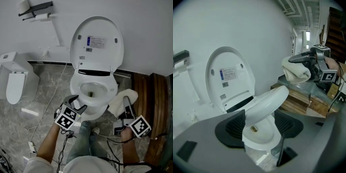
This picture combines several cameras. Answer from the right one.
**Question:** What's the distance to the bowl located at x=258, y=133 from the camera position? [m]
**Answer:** It's 0.484 m away.

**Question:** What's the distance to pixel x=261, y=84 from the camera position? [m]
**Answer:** It's 1.055 m away.

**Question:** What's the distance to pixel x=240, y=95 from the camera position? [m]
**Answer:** It's 0.510 m away.

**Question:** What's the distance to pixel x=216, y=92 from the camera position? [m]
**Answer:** It's 0.340 m away.

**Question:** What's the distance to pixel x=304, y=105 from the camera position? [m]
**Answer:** It's 0.832 m away.

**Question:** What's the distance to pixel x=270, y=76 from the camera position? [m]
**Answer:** It's 1.164 m away.

